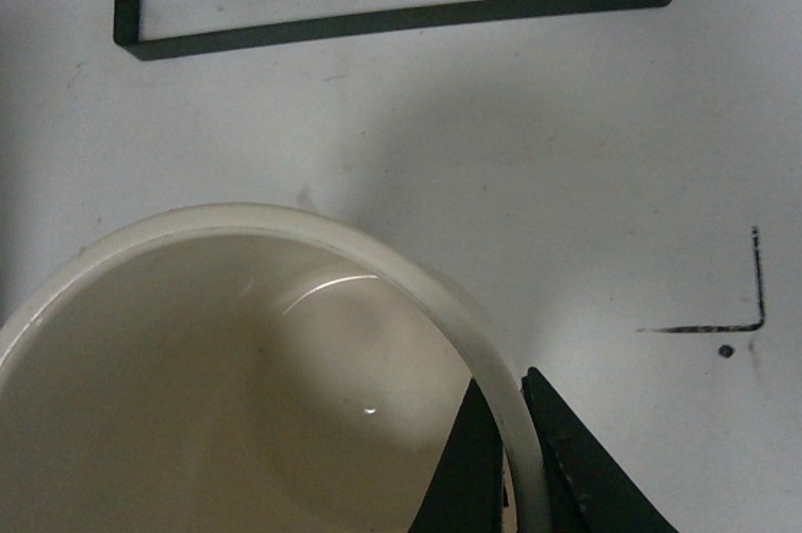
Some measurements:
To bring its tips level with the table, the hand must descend 10.9 centimeters.
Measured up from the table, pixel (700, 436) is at 0.0 centimeters.
